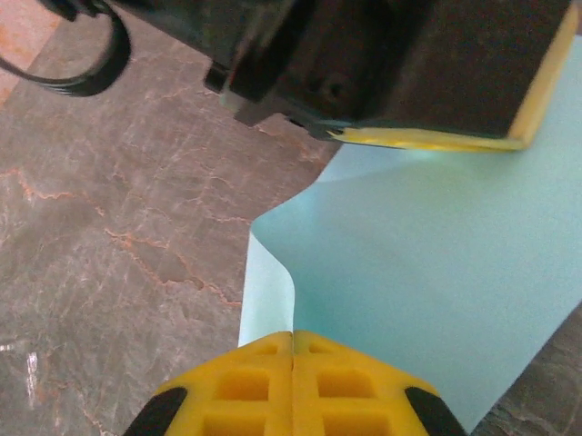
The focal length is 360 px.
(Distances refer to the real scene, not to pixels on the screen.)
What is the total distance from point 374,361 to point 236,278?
96mm

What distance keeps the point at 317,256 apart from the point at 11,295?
0.25m

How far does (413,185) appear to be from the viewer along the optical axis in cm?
13.1

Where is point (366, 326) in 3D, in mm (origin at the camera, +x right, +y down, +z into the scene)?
(25, 39, 123)

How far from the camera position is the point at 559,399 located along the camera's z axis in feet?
0.31

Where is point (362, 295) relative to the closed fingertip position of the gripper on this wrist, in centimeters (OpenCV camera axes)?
(2.4, -0.6, 3.4)

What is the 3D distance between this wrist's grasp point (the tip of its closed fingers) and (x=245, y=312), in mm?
60

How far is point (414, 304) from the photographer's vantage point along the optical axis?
118mm

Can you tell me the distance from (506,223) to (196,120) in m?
0.17

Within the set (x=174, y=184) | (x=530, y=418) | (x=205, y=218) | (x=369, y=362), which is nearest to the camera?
(x=369, y=362)

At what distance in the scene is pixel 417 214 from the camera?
0.13 m

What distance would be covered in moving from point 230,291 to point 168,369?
0.05 meters

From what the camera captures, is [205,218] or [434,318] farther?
[205,218]

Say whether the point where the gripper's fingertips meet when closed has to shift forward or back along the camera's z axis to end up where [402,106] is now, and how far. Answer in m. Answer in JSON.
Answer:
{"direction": "back", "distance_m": 0.017}

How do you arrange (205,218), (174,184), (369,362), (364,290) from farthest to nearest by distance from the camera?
1. (174,184)
2. (205,218)
3. (364,290)
4. (369,362)

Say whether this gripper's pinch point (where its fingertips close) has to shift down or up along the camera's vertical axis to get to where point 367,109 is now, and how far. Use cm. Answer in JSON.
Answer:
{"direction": "up", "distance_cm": 5.9}

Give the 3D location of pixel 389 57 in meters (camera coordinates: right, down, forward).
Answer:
(0.022, -0.036, 0.081)

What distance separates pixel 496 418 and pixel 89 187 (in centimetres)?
26.2

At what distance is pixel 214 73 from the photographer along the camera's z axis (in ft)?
0.35

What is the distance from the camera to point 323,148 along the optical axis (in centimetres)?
15.7

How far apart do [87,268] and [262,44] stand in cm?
20.2

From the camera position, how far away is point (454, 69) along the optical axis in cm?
7.9

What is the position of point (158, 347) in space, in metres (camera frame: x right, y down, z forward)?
(-0.065, 0.064, 0.170)

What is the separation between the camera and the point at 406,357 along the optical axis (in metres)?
0.11

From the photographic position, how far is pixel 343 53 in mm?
81

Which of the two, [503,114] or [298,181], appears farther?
[298,181]

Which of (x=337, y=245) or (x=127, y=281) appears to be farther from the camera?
(x=127, y=281)
